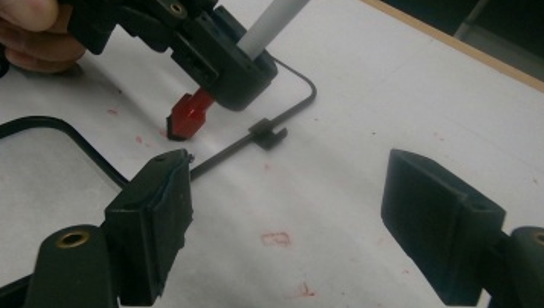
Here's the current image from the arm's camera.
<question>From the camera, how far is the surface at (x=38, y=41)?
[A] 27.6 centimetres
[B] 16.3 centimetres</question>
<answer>[B] 16.3 centimetres</answer>
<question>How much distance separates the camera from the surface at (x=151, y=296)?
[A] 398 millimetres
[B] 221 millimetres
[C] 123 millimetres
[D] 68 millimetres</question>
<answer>[D] 68 millimetres</answer>
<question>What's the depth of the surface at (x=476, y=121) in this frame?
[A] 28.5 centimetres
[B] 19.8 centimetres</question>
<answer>[A] 28.5 centimetres</answer>
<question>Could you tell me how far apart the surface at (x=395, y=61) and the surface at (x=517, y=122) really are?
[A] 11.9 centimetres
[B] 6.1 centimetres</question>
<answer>[A] 11.9 centimetres</answer>
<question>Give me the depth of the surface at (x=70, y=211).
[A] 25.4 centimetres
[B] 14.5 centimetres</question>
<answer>[B] 14.5 centimetres</answer>
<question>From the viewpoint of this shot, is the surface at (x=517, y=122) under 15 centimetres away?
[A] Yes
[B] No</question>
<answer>[B] No</answer>
